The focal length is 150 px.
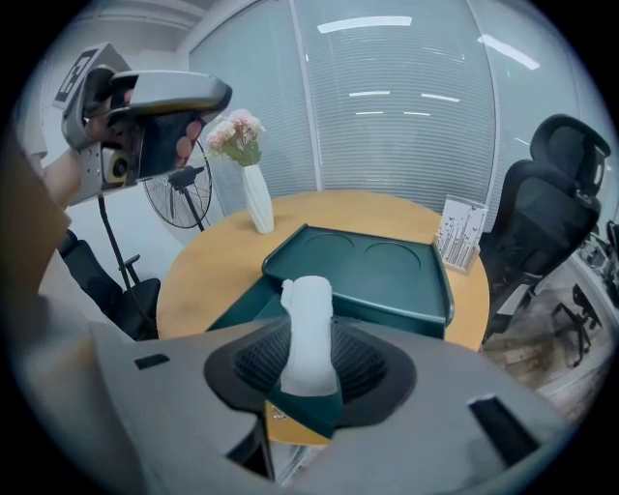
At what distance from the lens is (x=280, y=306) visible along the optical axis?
23.6 cm

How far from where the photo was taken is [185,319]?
216mm

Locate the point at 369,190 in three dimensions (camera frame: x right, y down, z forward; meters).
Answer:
(0.377, -0.344, 0.857)

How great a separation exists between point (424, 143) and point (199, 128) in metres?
0.99

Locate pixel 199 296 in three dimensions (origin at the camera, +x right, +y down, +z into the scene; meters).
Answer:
(-0.244, 0.113, 0.268)

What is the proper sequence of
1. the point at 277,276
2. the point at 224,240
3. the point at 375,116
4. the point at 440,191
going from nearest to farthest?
the point at 277,276
the point at 224,240
the point at 375,116
the point at 440,191

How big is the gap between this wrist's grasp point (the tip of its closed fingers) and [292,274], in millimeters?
102

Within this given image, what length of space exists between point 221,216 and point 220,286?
1.52 meters

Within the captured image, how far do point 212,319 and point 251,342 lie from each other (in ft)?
0.74

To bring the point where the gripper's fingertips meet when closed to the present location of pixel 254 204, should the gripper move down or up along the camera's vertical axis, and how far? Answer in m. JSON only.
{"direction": "up", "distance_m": 0.176}

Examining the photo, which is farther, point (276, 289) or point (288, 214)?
point (288, 214)

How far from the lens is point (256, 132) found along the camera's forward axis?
307 mm

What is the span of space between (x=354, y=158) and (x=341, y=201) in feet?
1.14

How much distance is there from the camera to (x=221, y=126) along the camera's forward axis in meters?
0.24

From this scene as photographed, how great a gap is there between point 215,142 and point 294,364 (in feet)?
1.37

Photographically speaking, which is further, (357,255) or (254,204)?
(254,204)

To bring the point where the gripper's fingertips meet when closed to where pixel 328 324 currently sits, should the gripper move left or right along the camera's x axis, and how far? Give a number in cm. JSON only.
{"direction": "right", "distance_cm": 2.1}

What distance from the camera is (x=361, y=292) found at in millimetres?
164

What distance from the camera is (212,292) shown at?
27.6 centimetres

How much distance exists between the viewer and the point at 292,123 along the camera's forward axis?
775mm

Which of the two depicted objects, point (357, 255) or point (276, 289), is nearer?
point (357, 255)

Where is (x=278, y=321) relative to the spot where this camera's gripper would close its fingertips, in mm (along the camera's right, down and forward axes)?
(-16, 2, -10)

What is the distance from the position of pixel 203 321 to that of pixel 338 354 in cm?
25.7

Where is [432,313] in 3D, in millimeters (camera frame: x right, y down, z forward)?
(131, 74, 121)

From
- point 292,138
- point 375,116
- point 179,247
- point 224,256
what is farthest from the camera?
point 179,247

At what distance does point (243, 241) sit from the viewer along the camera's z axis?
1.511 feet

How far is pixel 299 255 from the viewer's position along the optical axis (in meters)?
0.24
